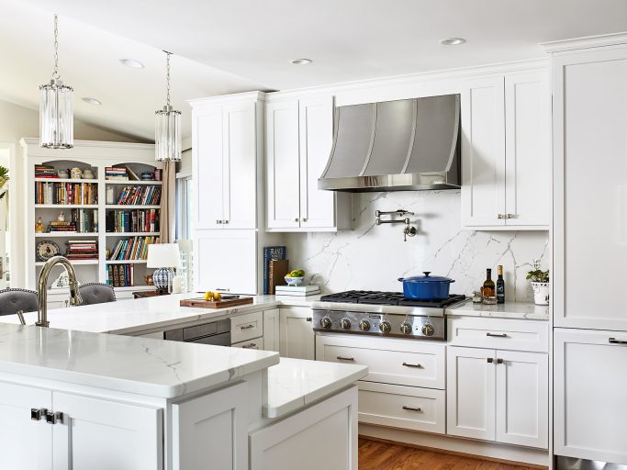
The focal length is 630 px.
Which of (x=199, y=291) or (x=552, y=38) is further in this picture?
(x=199, y=291)

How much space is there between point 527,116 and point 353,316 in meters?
1.71

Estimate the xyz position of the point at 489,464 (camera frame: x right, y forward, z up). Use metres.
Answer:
(1.08, 3.91, -1.41)

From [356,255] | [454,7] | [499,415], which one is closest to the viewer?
[454,7]

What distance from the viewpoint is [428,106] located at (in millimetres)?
4356

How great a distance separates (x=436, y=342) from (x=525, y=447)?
0.81m

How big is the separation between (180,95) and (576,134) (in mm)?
3593

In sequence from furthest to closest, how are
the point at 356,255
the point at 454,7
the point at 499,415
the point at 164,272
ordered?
the point at 164,272 > the point at 356,255 > the point at 499,415 > the point at 454,7

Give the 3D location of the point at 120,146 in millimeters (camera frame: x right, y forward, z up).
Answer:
(-2396, 7845, 1101)

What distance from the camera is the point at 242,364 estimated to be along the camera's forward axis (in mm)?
1552

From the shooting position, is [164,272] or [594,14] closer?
[594,14]

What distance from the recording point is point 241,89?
5.20 metres

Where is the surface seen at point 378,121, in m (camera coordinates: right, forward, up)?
(0.46, 4.48, 0.80)

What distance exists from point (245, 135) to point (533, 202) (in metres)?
2.20

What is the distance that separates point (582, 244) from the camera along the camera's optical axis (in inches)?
142

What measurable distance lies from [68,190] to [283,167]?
3909 mm

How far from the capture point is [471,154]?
4.23 m

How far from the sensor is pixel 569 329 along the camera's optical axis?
363 centimetres

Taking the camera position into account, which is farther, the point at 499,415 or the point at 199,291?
the point at 199,291

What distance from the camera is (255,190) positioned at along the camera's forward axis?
489cm

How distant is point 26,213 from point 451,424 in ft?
18.6

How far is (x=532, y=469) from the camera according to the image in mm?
3831

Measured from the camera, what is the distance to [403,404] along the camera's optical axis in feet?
13.6
